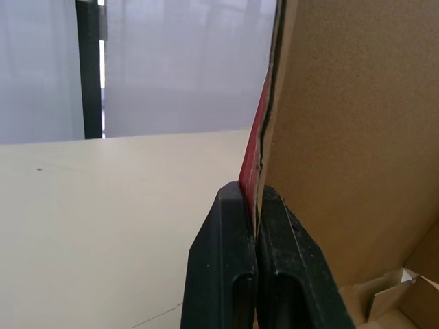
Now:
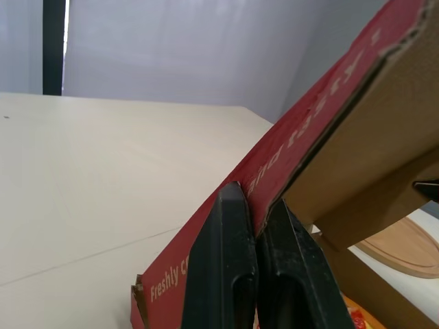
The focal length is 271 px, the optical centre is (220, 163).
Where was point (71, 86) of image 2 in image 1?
[112, 129]
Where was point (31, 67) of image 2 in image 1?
[74, 116]
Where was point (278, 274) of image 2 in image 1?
on the gripper
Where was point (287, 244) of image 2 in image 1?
on the gripper
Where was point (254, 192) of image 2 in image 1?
on the gripper
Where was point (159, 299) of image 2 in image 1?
out of view
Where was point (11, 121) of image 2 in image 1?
[51, 171]
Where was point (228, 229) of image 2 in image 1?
on the gripper
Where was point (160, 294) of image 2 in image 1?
out of view
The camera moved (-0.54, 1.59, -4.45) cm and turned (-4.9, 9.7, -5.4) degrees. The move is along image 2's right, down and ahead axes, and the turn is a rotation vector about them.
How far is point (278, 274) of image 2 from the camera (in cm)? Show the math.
In image 1: it moves with the camera, so can't triangulate
Estimated depth ≈ 5.7 cm
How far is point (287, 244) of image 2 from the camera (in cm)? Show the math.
In image 1: it moves with the camera, so can't triangulate
Estimated depth ≈ 6.4 cm
